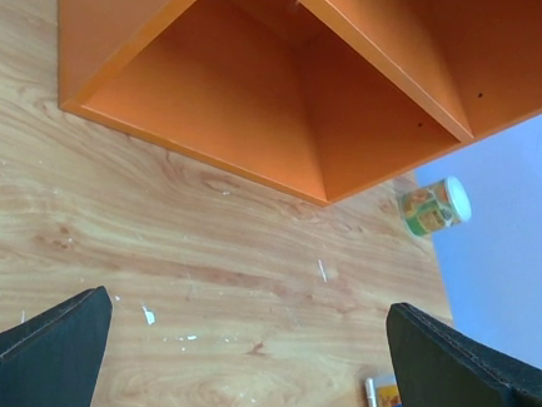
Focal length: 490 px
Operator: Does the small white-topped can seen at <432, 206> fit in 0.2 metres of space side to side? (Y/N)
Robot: Y
